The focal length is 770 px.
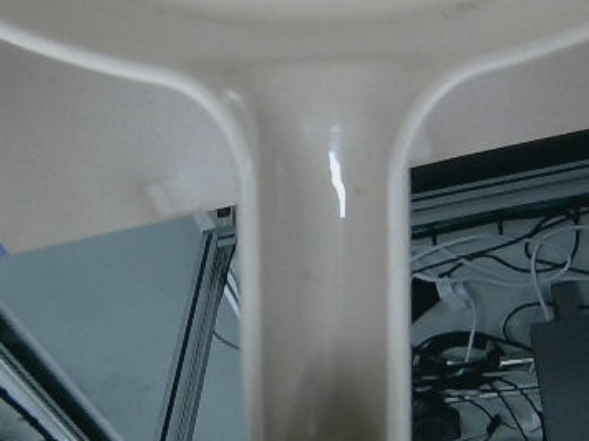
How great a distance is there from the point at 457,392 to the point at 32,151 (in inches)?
52.87

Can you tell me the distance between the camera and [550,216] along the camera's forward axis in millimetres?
1353

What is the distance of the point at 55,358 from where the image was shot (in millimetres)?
1877

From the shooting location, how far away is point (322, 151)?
13.2 centimetres

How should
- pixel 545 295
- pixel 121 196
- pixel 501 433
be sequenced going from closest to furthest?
pixel 121 196 < pixel 545 295 < pixel 501 433

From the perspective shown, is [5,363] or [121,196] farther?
[5,363]

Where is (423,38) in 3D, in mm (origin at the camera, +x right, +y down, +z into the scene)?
(25, -35, 153)

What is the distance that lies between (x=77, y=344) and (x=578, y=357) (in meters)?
1.133

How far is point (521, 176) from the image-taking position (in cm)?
131.0

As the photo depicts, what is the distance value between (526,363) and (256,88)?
1.542 m

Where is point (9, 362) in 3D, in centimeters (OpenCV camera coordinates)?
(-68.7, 34.0, 180.9)

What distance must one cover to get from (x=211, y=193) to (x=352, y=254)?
381mm

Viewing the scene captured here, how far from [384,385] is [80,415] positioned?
2052 mm

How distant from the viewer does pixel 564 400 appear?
128.2cm

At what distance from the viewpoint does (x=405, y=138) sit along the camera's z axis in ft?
0.434

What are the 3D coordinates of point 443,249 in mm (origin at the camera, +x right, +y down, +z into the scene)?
(272, 54, 1416)

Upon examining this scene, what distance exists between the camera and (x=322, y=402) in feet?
0.429

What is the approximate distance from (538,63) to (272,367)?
345 mm

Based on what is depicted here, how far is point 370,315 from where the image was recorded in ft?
0.429

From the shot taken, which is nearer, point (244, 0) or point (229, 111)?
point (229, 111)

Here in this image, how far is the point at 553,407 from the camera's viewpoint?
4.200 feet

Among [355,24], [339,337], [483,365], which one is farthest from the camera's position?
[483,365]
